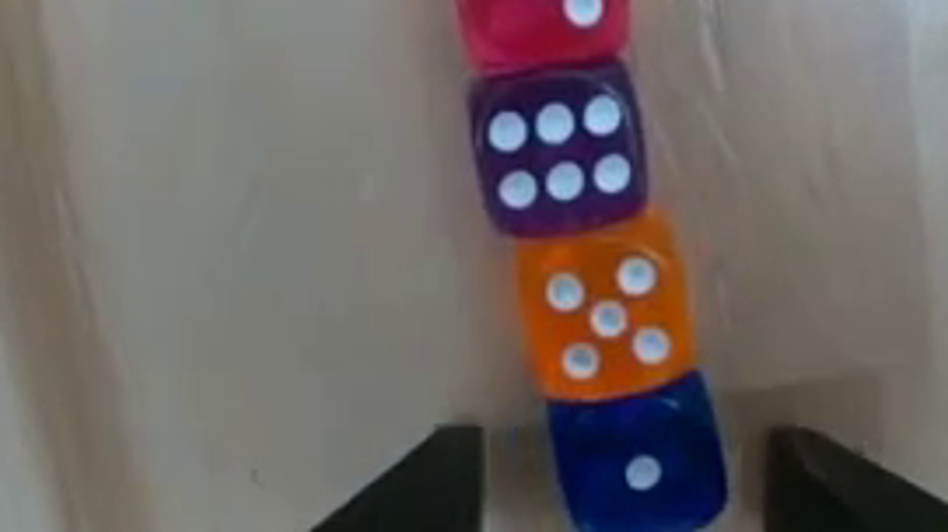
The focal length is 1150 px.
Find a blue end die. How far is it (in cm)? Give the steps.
Location: (638, 446)
Edge pixels: (559, 482), (720, 449)
Apparent span = √((720 - 559)² + (482 - 449)²) = 164 px
True span ≈ 1.4 cm
Distance from the camera = focal length × true span / apparent span = 1150 × 1.4 / 164 = 9.8 cm
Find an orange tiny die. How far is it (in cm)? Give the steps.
Location: (599, 278)
Edge pixels: (525, 331), (688, 292)
Apparent span = √((688 - 525)² + (331 - 292)²) = 168 px
True span ≈ 1.4 cm
Distance from the camera = focal length × true span / apparent span = 1150 × 1.4 / 168 = 9.6 cm
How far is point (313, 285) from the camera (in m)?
0.11
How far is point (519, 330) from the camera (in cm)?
10.8
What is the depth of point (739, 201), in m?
0.11
